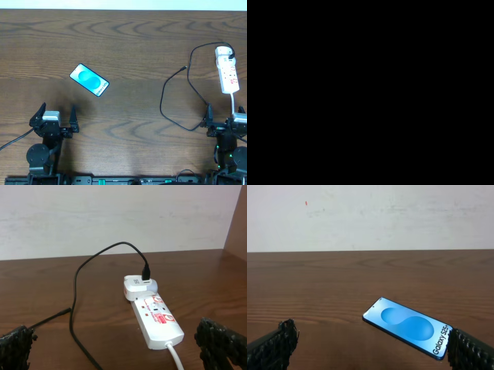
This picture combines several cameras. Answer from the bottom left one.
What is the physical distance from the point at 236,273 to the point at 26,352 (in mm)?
584

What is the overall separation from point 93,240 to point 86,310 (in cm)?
30.5

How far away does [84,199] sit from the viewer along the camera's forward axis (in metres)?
0.514

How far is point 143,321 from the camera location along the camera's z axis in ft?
0.980

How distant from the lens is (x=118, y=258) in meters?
0.586

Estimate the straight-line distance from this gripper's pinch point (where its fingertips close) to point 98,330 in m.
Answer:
0.228

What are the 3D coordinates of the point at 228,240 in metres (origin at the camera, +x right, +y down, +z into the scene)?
(0.396, -0.139, 0.667)

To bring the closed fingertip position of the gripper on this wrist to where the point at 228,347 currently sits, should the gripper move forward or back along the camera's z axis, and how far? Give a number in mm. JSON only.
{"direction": "back", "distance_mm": 20}

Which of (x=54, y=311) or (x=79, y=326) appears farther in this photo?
(x=54, y=311)

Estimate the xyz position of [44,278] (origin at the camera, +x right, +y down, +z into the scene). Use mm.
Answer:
(-223, 4, 455)

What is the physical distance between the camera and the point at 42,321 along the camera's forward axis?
1.041 feet

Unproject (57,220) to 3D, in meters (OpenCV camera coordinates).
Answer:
(-0.217, -0.186, 0.526)

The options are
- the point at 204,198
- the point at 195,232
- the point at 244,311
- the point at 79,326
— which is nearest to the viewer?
the point at 79,326

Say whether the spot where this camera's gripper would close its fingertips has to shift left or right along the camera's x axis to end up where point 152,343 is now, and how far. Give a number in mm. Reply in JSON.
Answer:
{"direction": "right", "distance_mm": 55}

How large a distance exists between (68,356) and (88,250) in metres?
0.403

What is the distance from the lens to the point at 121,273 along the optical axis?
0.499m

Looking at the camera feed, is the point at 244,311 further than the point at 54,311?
Yes

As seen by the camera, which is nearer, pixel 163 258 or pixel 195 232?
pixel 163 258

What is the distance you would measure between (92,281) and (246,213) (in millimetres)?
558

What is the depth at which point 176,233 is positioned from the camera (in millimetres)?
630

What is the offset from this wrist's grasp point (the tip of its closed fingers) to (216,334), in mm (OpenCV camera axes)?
(52, -8, -13)

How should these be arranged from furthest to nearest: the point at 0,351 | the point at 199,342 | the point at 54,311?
the point at 54,311, the point at 199,342, the point at 0,351

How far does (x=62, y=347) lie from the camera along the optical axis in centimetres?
27.4

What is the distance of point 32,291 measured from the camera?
0.403 meters

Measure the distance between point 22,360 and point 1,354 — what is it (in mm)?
20

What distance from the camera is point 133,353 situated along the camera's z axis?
0.272 metres

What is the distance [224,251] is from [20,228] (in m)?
0.739
